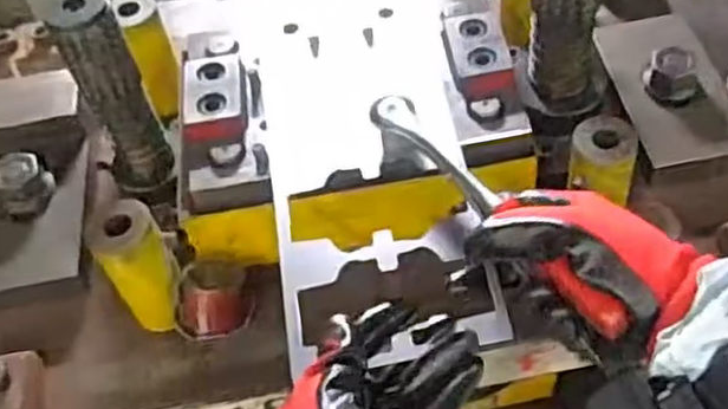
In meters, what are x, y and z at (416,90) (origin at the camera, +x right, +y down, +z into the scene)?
(0.036, -0.077, 0.574)

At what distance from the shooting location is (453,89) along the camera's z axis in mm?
569

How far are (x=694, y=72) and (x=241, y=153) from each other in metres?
0.341

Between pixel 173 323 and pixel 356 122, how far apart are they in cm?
17.8

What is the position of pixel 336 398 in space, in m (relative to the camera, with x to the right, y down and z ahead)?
(-0.013, 0.092, 0.405)

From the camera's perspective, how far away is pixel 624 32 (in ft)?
2.198

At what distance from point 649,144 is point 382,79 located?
0.203m

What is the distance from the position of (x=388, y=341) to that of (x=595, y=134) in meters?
0.187

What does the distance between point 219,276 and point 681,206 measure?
350mm

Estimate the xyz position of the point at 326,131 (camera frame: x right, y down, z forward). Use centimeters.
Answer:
(-2.4, -4.8, 56.2)

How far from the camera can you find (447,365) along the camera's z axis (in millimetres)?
439

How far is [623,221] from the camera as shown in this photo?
0.431 meters

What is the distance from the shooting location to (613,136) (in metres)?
0.519

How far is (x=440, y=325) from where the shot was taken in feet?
1.536

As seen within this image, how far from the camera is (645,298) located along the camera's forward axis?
397 millimetres

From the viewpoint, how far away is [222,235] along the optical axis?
1.887ft

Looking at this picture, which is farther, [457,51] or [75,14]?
[457,51]

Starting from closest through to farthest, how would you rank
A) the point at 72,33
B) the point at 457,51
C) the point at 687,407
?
the point at 687,407, the point at 72,33, the point at 457,51

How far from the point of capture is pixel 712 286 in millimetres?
378

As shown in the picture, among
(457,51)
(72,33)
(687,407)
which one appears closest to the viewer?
(687,407)

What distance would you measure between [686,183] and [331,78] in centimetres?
28.1

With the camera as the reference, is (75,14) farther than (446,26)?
No

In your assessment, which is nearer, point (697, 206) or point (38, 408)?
point (38, 408)
